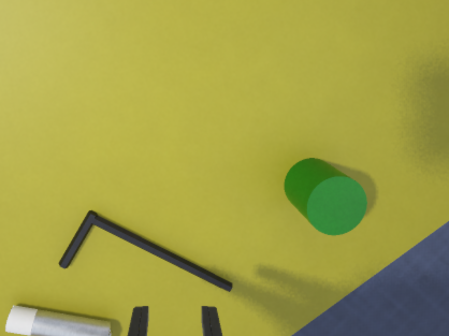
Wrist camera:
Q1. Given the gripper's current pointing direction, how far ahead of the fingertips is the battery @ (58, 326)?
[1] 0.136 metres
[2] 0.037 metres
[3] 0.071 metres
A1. 2

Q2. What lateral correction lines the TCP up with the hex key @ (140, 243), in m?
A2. left by 0.015 metres

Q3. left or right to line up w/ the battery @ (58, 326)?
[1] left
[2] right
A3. 1

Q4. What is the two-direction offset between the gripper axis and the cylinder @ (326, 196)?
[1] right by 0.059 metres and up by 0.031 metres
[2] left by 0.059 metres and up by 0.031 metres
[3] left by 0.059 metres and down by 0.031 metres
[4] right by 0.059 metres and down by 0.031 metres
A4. 1

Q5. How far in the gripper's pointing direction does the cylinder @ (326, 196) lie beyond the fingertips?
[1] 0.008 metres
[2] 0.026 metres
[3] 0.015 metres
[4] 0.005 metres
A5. 2

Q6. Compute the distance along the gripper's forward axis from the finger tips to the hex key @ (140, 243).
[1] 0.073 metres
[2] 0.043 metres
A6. 2

